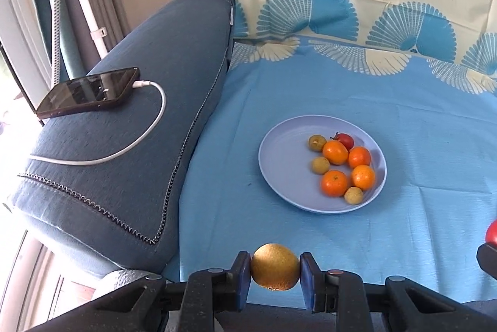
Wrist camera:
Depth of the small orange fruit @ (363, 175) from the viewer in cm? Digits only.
39

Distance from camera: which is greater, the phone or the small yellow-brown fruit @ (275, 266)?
phone

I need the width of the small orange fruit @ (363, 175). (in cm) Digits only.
4

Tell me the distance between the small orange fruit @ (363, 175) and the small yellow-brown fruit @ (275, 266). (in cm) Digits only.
29

